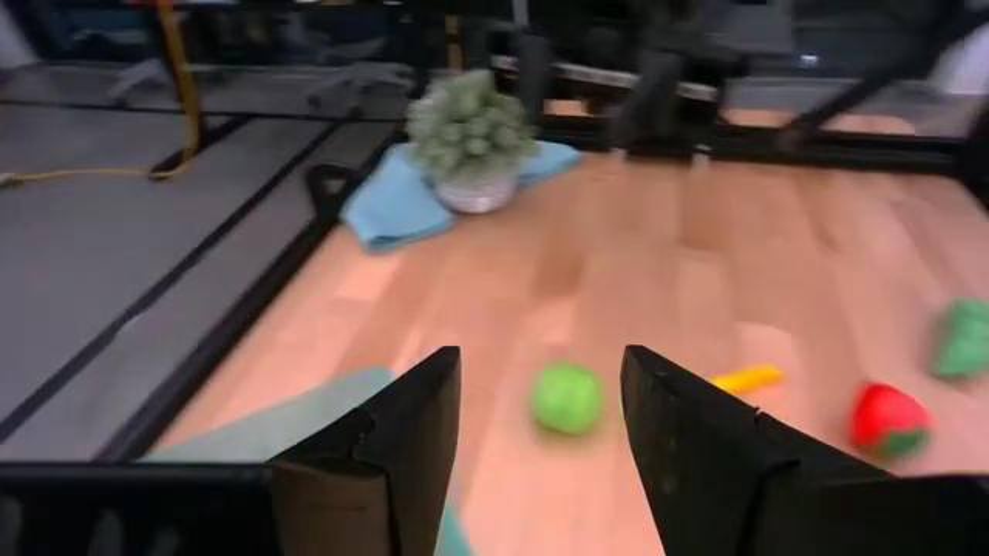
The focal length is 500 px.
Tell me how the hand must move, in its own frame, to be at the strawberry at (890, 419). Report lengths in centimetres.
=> Roughly 23.9cm right, 13.4cm down and 17.2cm forward.
